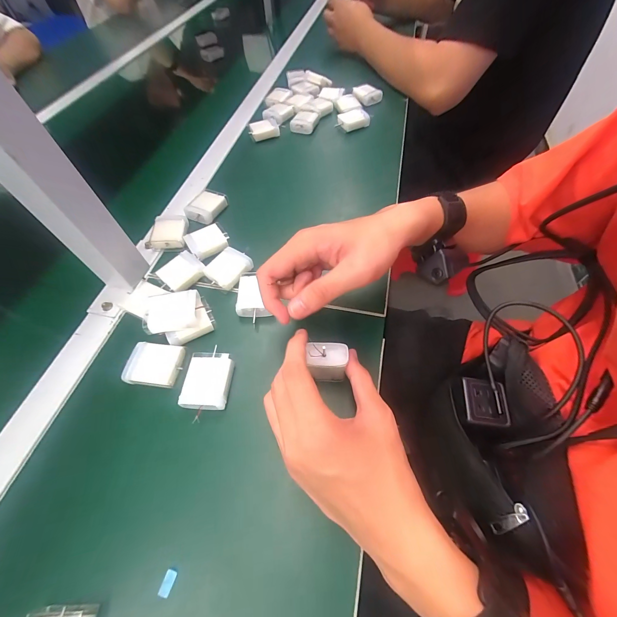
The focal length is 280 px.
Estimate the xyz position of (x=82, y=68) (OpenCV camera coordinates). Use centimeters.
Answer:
(-81.1, -86.0, 101.3)

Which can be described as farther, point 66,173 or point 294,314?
point 66,173

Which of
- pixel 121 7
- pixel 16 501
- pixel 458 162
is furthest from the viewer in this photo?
pixel 121 7

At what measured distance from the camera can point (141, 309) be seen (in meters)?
0.31

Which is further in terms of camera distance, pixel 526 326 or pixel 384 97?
pixel 384 97

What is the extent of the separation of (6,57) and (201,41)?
62.5cm

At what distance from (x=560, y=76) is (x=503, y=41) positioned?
202mm

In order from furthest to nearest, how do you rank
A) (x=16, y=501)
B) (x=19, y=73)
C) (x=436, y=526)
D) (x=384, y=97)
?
1. (x=19, y=73)
2. (x=384, y=97)
3. (x=16, y=501)
4. (x=436, y=526)

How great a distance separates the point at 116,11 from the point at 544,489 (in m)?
1.99

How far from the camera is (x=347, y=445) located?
0.18 m

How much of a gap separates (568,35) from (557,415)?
0.72m

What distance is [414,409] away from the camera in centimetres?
37.9

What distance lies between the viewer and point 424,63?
528mm

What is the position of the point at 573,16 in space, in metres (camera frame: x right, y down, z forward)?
(0.483, -0.533, 0.516)

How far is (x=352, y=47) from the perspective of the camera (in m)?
0.67

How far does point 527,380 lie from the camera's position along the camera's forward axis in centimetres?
30.9

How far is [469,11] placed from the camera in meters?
0.47

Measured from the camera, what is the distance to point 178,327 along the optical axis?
288mm

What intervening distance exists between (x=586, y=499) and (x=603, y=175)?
0.28 m

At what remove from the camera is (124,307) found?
12.72 inches

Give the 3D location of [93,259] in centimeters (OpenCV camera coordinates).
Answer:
(-23.8, -5.4, 31.2)

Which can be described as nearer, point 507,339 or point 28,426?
point 28,426

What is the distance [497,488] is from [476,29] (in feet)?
2.24
